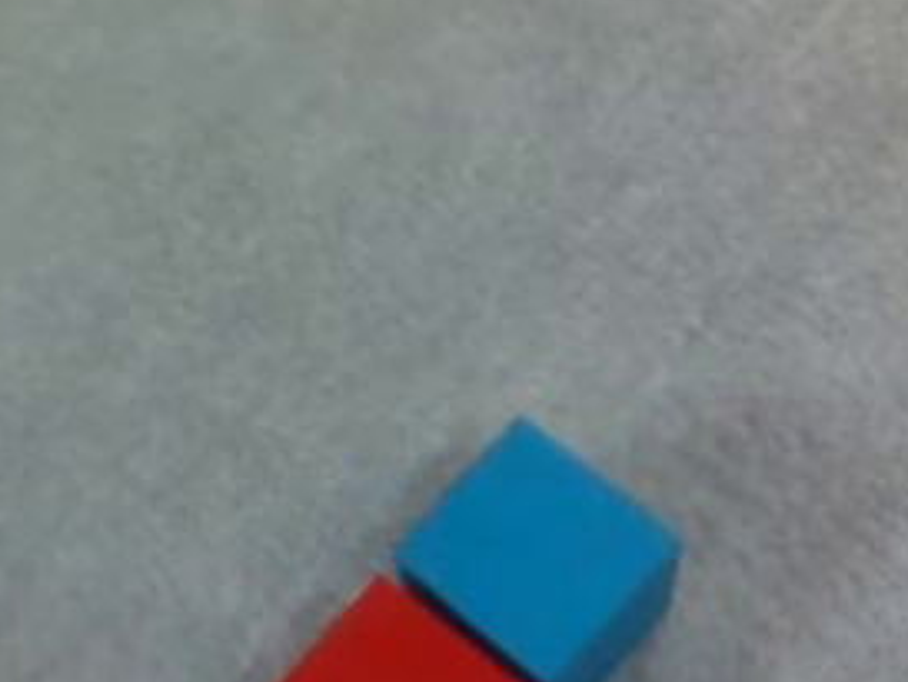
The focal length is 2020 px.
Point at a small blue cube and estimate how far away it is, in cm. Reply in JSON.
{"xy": [540, 557], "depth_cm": 37.4}
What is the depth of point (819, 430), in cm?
41.9
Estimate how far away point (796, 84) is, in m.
0.456
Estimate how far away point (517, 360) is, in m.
0.435
